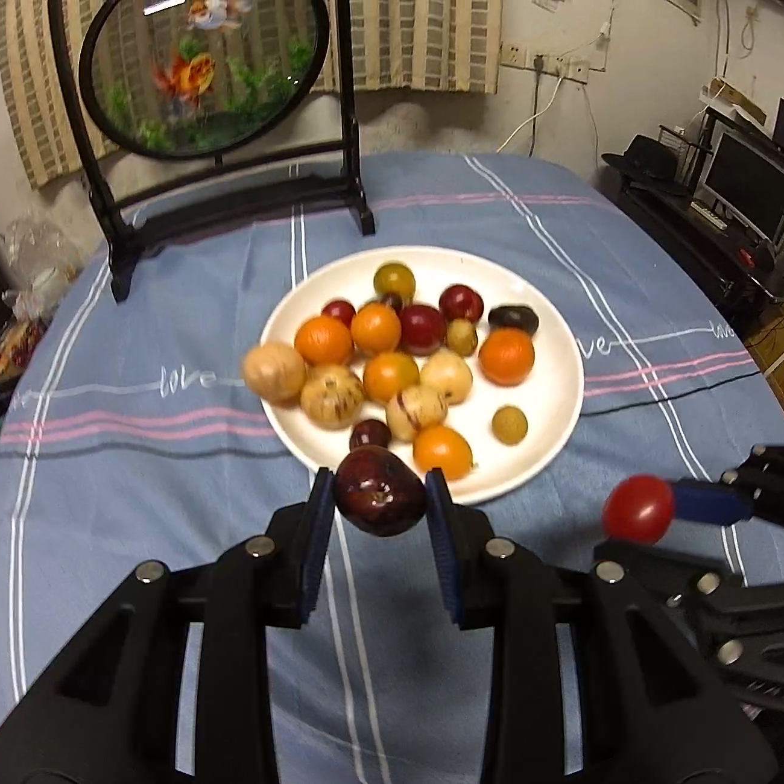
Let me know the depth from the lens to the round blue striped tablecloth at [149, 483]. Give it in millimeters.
237mm
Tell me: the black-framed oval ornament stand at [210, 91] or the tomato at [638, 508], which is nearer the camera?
the tomato
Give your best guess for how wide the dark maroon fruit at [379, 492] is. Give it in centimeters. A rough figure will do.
3cm
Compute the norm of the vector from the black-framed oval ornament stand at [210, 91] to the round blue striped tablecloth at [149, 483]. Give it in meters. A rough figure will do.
0.42m
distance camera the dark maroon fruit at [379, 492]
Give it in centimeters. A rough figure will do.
10cm
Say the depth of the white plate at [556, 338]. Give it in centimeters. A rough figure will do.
29cm
